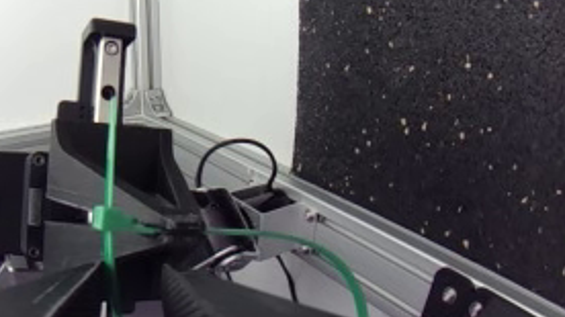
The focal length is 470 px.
Q: depth from camera for the surface at (508, 283)
Report lengths in cm.
A: 35.5
Q: What's the distance from my viewpoint to the surface at (340, 303), in cm?
A: 53.2
Q: Estimate the distance between the camera and the surface at (394, 127). Report lengths in cm.
A: 42.9
Q: is the camera less than 200 centimetres away from the surface at (168, 74)
A: yes
Q: Are the camera and the surface at (119, 201) more than 20 centimetres apart?
A: no
Q: I'd like to know which is nearer the camera: the surface at (473, 307) or the surface at (299, 113).
A: surface at (473, 307)
Q: How far are the surface at (508, 283) and the surface at (473, 307) from each other, in cm?
A: 3.8
